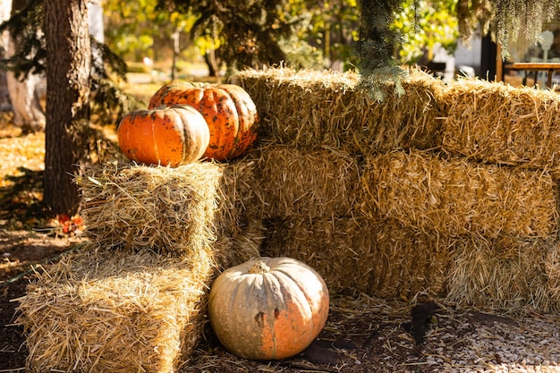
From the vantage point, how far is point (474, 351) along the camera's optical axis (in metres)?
4.14

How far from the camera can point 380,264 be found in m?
5.14

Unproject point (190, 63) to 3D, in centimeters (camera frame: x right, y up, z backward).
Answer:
(-366, 508, -2591)

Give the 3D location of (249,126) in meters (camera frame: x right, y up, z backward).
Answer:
(-0.24, 0.47, -4.93)

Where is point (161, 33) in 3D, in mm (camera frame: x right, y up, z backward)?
(-4118, 5315, -21875)

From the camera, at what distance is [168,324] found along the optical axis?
3414 millimetres

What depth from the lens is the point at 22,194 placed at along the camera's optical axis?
693cm

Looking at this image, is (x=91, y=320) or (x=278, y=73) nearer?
(x=91, y=320)

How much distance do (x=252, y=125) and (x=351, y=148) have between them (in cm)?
80

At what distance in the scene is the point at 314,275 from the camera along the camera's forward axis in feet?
13.9

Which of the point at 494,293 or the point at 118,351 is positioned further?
the point at 494,293

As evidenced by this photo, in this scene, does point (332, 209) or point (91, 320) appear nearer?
point (91, 320)

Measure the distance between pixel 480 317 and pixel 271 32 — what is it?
4014 mm

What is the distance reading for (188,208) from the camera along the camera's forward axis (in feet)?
12.9

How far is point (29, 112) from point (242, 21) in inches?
197

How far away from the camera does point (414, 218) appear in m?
4.87

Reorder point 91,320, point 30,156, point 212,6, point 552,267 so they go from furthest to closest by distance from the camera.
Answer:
point 30,156 > point 212,6 > point 552,267 > point 91,320

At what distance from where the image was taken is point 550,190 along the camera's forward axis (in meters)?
4.61

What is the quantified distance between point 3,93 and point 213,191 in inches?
362

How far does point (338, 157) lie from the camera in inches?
196

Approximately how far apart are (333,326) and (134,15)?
51.7ft

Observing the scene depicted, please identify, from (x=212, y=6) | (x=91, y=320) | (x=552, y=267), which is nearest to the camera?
(x=91, y=320)

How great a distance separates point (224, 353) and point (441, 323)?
161cm
